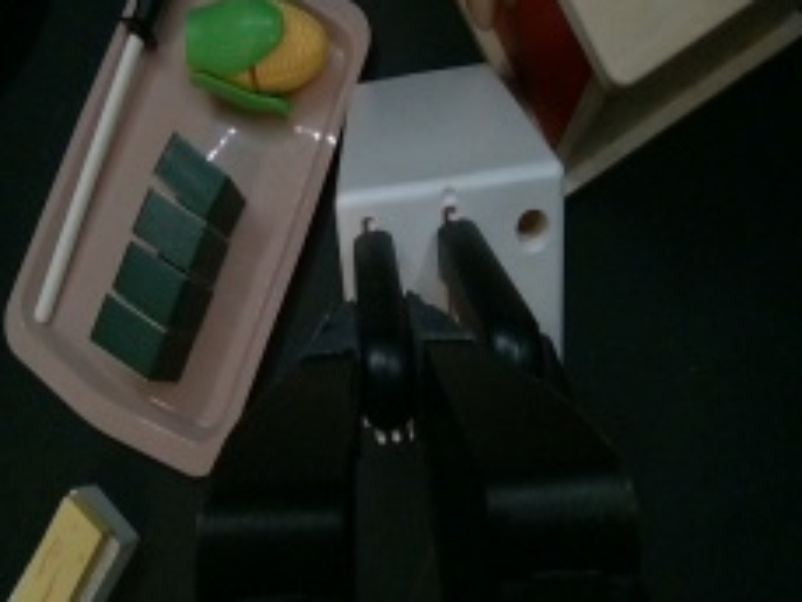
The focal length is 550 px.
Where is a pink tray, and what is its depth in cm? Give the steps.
Location: (281, 166)
Endpoints: (66, 151), (301, 242)
Size in pixels = √((301 − 66)² + (242 − 151)²) = 252 px
Physical size ≈ 14.7 cm
Distance from the camera = focal length × physical size / size in pixels = 550 × 14.7 / 252 = 32.1 cm
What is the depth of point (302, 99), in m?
0.314
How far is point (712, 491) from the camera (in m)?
0.269
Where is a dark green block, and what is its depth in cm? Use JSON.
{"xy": [197, 183], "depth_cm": 27.6}
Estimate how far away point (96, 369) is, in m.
0.308
